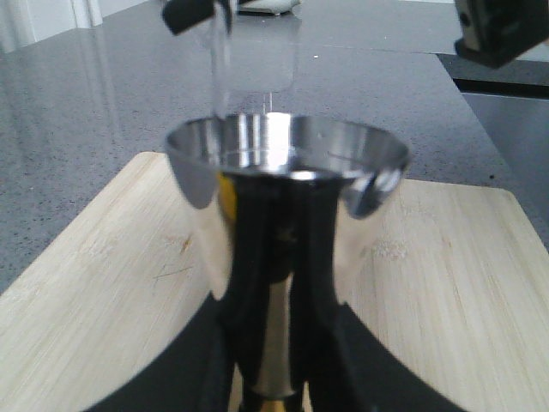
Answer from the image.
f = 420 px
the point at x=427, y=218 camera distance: 0.266m
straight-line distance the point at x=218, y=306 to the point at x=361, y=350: 0.027m
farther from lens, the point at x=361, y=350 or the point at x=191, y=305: the point at x=191, y=305
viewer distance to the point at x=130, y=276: 0.215m
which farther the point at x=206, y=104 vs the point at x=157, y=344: the point at x=206, y=104
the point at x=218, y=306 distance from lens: 0.081m
